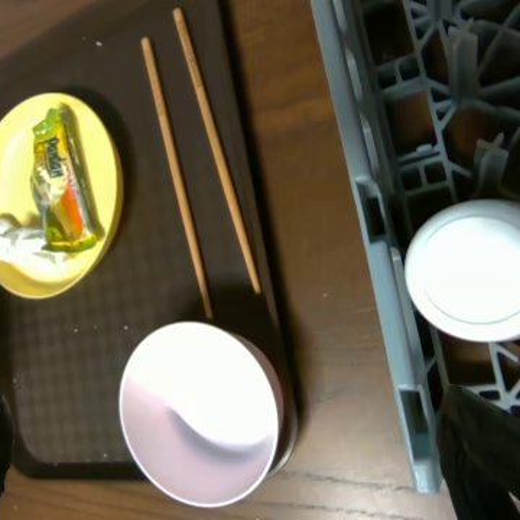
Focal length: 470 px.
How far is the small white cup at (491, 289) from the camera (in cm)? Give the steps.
Real span ≈ 5.8 cm
Endpoints: (491, 201), (491, 340)
Span in pixels = 340 − 201 = 139 px
Distance from the camera = focal length × real span ÷ span in pixels = 470 × 5.8 ÷ 139 = 19.6 cm
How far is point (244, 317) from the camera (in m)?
0.34
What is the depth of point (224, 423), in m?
0.34
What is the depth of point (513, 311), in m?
0.19
